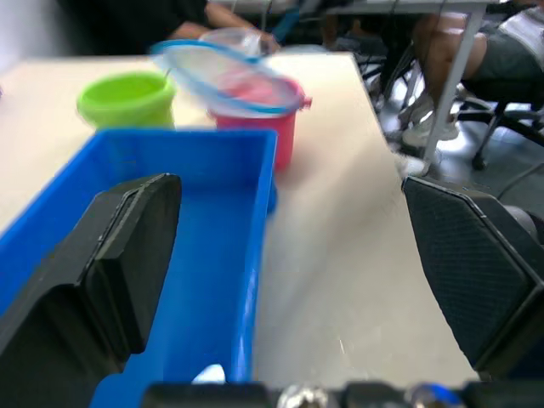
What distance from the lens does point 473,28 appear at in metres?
1.075

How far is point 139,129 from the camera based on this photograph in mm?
343

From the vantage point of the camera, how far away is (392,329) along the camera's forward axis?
0.806ft

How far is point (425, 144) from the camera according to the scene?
5.000 ft

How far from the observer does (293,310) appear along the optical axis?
259 millimetres

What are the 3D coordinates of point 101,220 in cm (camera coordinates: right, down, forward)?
(-3.3, 0.3, 6.4)

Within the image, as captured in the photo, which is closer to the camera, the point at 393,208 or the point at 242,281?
the point at 242,281

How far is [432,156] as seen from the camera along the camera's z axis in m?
1.492

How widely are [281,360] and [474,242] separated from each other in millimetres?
195

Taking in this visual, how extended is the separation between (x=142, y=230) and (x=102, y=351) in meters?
0.024

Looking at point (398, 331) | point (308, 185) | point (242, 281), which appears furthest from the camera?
point (308, 185)

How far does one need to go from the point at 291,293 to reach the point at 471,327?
208 millimetres

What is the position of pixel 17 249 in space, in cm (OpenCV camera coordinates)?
(-18.3, 3.3, 23.6)

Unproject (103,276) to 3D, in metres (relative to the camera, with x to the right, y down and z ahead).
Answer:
(-0.030, 0.013, 0.058)

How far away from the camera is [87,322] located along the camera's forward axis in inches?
2.32

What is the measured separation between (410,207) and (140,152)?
1.043 feet

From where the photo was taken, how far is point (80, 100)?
0.377 metres

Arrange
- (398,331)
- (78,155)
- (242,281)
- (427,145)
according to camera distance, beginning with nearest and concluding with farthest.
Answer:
(242,281)
(398,331)
(78,155)
(427,145)

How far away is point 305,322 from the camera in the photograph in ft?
0.826

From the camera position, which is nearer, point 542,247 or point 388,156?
point 542,247

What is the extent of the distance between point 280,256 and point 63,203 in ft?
0.635

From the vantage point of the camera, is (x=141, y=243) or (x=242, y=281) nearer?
(x=141, y=243)
